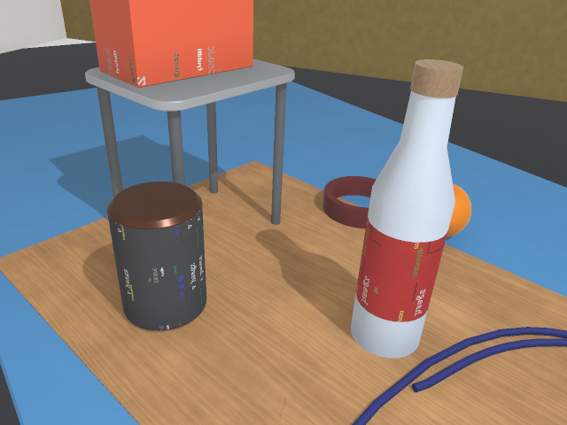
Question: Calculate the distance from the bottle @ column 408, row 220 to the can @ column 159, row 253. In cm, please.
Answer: roughly 18.7cm

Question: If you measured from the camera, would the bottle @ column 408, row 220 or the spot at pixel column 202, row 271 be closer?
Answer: the bottle @ column 408, row 220

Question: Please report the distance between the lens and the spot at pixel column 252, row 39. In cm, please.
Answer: roughly 48.1cm

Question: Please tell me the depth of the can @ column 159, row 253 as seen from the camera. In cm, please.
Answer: roughly 36.8cm

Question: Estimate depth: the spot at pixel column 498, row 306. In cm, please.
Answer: roughly 45.9cm

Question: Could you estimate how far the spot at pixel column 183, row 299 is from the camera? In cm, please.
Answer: roughly 40.0cm

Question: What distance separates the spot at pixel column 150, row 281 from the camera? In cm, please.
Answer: roughly 38.0cm

